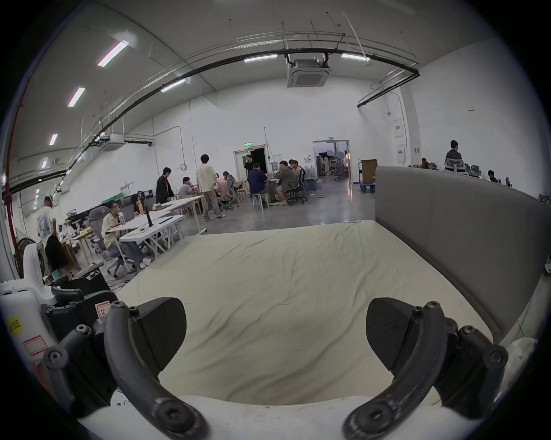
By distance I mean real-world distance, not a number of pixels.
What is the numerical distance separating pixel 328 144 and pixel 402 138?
11.960ft

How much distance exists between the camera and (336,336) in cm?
45.1

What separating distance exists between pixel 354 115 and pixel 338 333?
8.403 meters

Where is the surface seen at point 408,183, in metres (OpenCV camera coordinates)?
(0.868, -0.243, 0.820)

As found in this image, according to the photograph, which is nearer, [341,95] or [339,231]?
[339,231]

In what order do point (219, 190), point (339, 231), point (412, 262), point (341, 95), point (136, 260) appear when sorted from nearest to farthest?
point (412, 262) → point (339, 231) → point (136, 260) → point (219, 190) → point (341, 95)

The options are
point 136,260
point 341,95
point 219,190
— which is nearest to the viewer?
point 136,260

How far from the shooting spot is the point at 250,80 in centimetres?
553.7

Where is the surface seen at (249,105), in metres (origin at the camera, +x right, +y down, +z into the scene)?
(-1.173, -5.175, 6.145)

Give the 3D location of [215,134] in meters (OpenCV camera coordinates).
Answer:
(-2.766, -3.992, 6.594)

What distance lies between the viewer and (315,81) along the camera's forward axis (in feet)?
10.289

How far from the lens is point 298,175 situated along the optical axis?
487.2cm

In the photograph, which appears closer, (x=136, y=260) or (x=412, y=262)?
(x=412, y=262)

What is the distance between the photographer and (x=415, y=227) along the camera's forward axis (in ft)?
2.596

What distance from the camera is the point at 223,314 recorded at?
2.020 feet

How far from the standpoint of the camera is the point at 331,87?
5626 mm

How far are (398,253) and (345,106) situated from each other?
7.863m

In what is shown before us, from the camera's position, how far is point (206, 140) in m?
6.680

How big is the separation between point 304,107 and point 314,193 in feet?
13.267

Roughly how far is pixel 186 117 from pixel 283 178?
640.5cm

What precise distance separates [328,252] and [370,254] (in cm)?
27.3

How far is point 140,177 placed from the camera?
726.6 cm

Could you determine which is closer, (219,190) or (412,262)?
(412,262)
